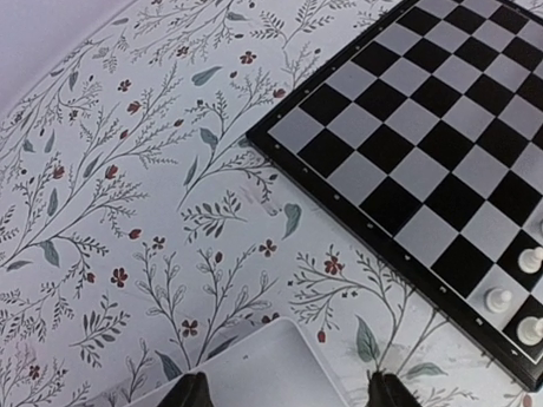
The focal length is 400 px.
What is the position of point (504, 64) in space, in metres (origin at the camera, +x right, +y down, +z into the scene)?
(0.194, -0.115, 0.284)

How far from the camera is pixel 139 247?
32.2 cm

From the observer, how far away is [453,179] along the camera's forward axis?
10.23 inches

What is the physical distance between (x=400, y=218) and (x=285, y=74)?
0.17 m

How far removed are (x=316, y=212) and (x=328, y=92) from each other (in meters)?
0.10

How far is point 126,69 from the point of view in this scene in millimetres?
418

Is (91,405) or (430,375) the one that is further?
(91,405)

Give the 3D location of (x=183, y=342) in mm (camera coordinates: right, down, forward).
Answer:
(-65, 103, 281)

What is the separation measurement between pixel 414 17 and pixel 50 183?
398 millimetres

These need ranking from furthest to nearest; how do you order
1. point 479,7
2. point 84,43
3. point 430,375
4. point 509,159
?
point 84,43
point 479,7
point 509,159
point 430,375

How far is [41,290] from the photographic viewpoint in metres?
0.33

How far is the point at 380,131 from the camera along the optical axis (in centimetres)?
28.9

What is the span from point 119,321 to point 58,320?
0.228 feet

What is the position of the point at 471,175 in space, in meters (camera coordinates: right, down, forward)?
(0.140, -0.019, 0.257)

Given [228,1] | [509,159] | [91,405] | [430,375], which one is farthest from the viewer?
[228,1]

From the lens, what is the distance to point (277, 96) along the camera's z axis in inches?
13.63

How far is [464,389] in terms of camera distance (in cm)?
22.0

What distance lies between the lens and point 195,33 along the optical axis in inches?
16.20

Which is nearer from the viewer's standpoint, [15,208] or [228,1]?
[15,208]

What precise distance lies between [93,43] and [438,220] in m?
0.46

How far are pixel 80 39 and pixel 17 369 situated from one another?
417 millimetres

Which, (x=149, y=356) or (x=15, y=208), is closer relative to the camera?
(x=149, y=356)

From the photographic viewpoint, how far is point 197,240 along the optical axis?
0.31 meters
